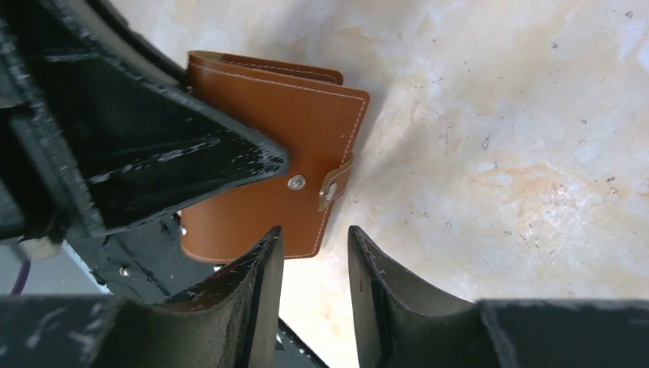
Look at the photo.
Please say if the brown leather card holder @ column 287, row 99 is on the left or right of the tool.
left
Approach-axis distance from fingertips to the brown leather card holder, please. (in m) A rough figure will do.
0.04 m
